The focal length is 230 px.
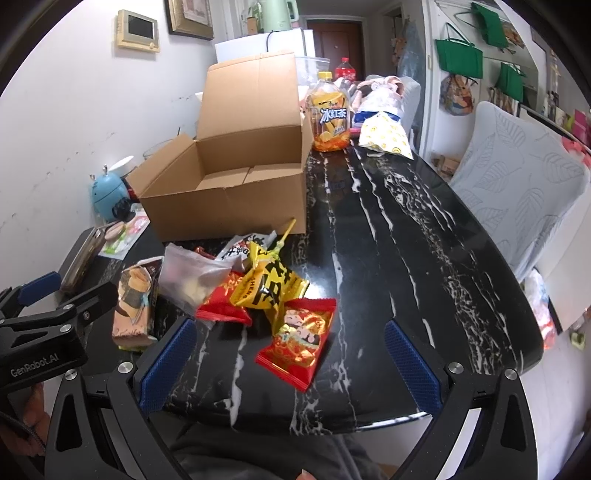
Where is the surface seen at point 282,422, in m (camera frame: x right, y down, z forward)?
(-0.007, 0.139, 0.147)

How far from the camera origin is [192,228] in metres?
0.301

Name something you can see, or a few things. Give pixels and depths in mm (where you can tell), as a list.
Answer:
- black marble table (406, 259): 254 mm
- clear zip bag (192, 275)
- yellow packet (270, 284): 194 mm
- iced-tea bottle (331, 115): 440 mm
- open cardboard box (225, 214): 279 mm
- grey chair (517, 185)

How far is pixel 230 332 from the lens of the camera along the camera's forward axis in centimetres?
21.2

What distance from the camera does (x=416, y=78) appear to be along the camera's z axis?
1409mm

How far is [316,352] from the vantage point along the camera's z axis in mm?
171

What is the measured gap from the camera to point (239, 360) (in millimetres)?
190

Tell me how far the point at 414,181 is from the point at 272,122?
0.306 metres

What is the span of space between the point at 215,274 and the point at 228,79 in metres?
0.485

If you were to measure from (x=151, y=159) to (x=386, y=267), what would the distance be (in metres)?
0.391

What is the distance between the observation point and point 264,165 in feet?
1.523

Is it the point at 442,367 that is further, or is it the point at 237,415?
the point at 237,415

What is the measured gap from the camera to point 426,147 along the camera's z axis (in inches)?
67.33

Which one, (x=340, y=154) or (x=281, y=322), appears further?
(x=340, y=154)

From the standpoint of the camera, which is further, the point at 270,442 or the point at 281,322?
the point at 281,322

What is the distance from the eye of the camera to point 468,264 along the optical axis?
233 mm

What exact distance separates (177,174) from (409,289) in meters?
0.415

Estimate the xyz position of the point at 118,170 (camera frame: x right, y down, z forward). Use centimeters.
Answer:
(-40.7, -19.2, 39.9)
